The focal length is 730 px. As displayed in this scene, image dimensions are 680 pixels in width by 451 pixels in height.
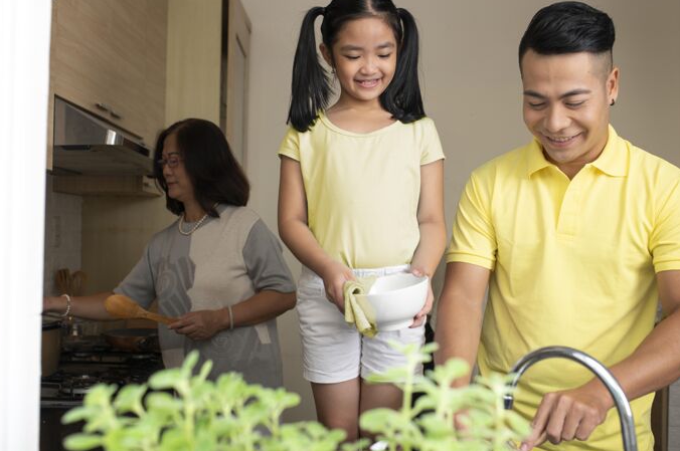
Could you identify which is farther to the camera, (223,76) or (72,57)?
(223,76)

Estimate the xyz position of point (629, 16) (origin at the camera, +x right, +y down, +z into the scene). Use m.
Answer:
(1.46, -1.06, 3.70)

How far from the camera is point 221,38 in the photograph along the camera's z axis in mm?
3177

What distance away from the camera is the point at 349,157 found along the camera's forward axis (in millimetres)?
1579

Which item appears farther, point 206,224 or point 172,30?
point 172,30

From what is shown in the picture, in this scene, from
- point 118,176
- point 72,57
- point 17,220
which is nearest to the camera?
point 17,220

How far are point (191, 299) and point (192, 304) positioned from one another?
0.05 ft

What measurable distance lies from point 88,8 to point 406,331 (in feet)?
4.57

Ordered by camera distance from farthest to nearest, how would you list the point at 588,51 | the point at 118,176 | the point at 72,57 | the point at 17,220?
the point at 118,176
the point at 72,57
the point at 588,51
the point at 17,220

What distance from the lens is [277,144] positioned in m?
3.75

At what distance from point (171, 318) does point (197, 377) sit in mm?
1532

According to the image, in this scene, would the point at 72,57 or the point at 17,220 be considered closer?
the point at 17,220

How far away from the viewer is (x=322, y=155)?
5.22 feet

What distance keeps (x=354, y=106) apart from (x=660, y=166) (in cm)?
64

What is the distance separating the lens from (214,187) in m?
2.16

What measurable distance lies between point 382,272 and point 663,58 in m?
2.81

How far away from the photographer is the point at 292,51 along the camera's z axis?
147 inches

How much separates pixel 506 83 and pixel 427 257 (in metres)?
2.38

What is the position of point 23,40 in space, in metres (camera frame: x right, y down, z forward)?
(-0.27, -0.16, 0.62)

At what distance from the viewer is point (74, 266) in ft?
10.5

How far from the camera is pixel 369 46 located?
150 centimetres

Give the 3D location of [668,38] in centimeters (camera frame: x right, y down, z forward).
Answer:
(165, -94, 368)

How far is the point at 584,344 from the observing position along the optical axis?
1367 millimetres
